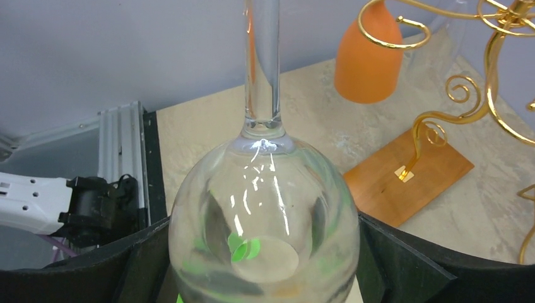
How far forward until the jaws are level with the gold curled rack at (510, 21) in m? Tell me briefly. That'd be 0.145 meters.
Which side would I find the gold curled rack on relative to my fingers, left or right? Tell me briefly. Looks like right.
